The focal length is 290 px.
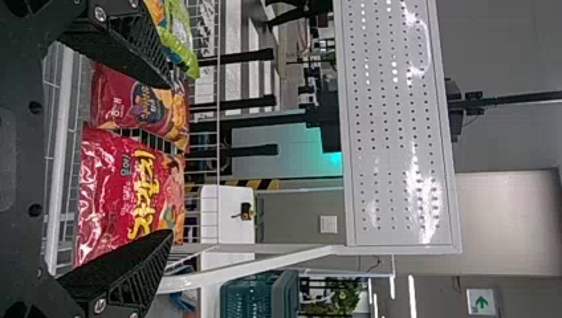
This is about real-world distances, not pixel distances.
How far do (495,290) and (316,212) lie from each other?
168.5 cm

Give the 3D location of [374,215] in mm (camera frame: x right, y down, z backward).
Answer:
(164, 101, -516)

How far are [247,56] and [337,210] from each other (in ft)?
4.02

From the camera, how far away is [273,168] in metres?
2.23

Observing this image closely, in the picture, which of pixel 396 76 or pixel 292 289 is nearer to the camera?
pixel 396 76

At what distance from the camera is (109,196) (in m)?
0.35

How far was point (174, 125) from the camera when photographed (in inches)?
19.52

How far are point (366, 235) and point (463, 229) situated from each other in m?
1.68

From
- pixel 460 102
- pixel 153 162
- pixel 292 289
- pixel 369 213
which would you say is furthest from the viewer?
pixel 460 102

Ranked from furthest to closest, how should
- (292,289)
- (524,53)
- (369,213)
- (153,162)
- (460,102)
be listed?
(524,53) → (460,102) → (292,289) → (369,213) → (153,162)

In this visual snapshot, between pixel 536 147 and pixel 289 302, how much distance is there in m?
2.32

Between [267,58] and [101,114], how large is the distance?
1.65 metres

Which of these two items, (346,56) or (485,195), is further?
(485,195)

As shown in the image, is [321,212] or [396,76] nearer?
[396,76]

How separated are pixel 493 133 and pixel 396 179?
2506 millimetres

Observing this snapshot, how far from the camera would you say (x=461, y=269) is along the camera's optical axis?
5.861 ft

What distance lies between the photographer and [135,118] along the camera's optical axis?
39.9 cm

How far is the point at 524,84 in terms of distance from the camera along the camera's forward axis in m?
2.44

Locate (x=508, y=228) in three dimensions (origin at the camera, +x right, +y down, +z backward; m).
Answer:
(1.402, 0.433, -1.771)

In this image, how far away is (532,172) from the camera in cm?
181.2

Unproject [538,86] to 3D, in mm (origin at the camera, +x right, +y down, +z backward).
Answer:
(2111, -598, -2352)

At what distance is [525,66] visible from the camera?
2468mm

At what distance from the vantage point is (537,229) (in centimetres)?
173.9
